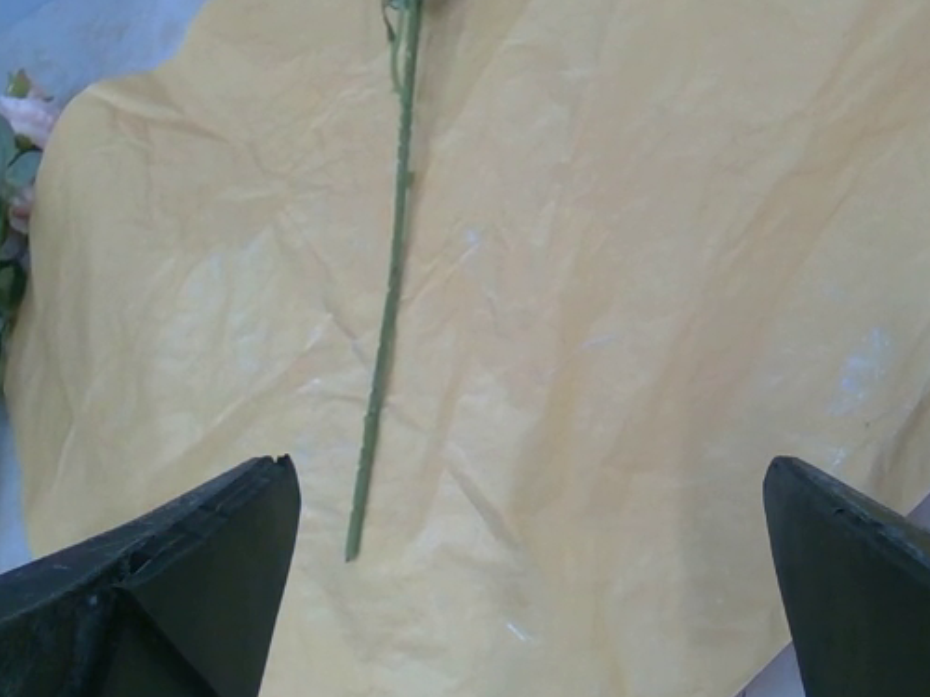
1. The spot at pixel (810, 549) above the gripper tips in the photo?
No.
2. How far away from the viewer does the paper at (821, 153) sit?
Around 285 mm.
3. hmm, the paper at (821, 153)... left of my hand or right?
Right.
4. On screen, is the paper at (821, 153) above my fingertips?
Yes.
